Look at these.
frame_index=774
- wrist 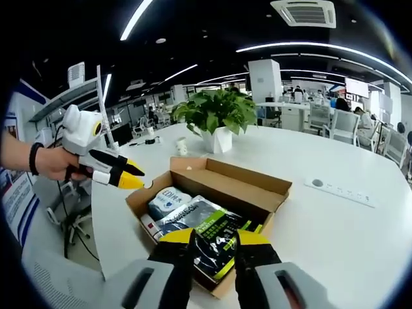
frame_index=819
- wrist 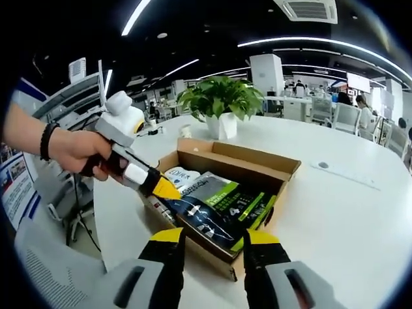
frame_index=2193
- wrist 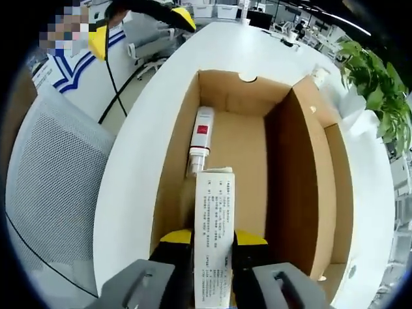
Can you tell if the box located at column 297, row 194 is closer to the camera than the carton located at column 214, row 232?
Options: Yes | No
No

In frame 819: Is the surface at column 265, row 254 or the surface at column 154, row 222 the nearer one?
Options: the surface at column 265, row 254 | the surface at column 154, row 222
the surface at column 265, row 254

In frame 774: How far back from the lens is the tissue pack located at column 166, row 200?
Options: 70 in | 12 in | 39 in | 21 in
12 in

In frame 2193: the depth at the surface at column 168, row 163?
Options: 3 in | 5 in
5 in

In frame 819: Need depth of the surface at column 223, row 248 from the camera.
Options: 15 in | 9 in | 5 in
5 in

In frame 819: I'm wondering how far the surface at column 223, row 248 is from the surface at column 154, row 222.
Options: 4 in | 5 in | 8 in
8 in

